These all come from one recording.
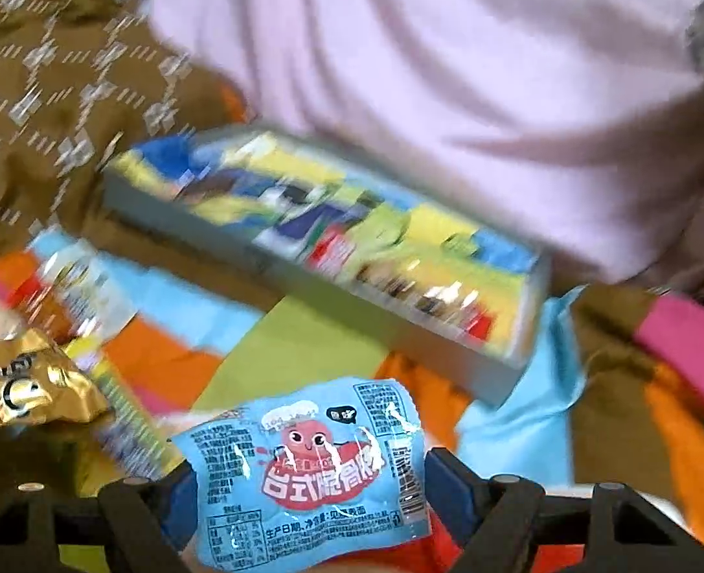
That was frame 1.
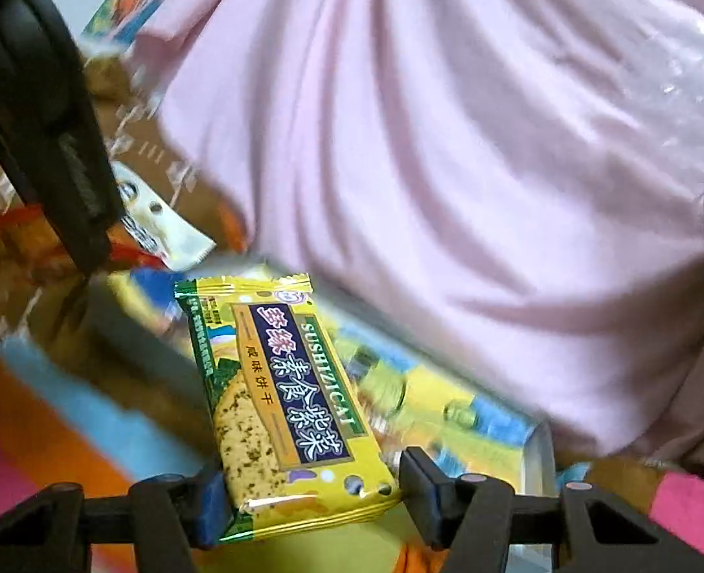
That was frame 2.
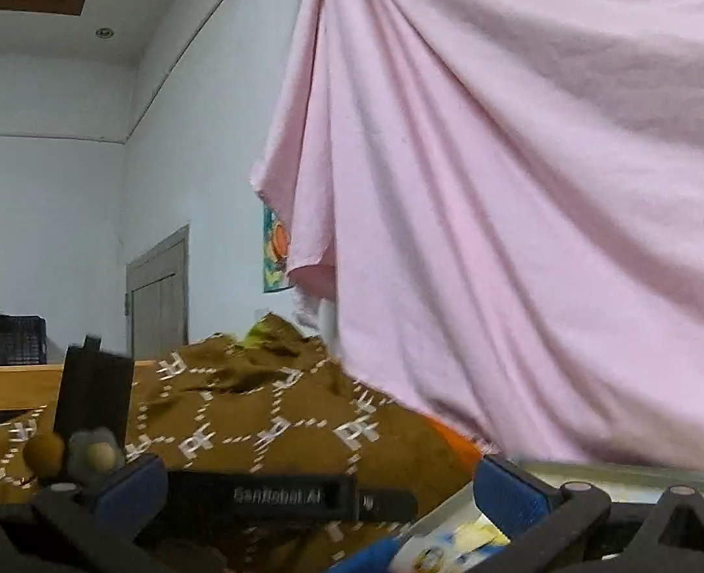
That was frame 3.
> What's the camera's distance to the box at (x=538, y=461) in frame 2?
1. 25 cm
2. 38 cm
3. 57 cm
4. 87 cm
2
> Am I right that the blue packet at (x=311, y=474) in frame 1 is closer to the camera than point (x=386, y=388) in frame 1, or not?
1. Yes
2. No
1
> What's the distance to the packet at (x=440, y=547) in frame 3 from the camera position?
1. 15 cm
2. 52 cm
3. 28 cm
3
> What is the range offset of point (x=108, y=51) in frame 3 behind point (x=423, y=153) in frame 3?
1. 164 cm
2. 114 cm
1
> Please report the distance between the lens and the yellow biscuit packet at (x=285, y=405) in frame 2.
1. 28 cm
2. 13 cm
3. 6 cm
2
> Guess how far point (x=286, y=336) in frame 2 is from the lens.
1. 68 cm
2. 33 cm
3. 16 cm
3
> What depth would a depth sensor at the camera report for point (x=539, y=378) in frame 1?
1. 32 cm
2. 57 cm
1
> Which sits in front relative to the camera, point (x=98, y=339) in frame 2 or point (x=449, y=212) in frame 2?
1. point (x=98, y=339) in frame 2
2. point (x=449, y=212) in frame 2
1
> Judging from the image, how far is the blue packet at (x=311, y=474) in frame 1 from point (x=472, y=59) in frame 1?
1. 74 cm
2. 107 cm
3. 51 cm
3
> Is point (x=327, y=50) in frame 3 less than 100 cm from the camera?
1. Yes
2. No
1
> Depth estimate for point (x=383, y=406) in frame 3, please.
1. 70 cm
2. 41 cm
2
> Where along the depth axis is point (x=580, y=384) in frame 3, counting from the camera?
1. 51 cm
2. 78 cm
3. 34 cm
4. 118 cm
3
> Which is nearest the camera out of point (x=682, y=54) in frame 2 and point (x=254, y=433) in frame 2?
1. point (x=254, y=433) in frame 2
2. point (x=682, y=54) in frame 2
1
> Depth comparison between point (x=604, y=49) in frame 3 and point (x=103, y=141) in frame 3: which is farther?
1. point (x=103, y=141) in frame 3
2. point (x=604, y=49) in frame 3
1
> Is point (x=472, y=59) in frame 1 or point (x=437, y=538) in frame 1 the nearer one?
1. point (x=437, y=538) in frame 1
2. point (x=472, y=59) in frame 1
1
